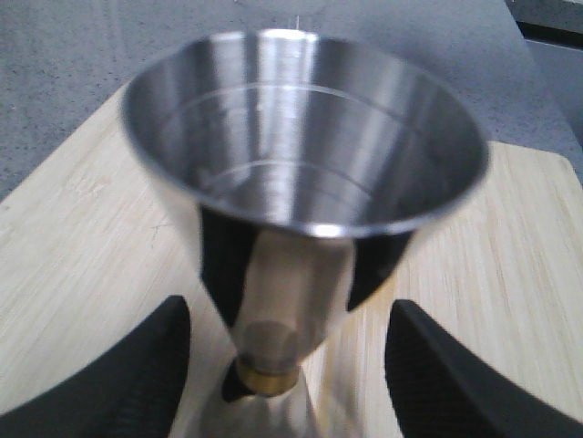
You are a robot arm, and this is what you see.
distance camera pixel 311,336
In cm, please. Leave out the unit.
7.2
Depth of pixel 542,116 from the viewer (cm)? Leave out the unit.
35.7
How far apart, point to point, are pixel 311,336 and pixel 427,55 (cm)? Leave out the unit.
40.1
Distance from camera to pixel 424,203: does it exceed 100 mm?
No.
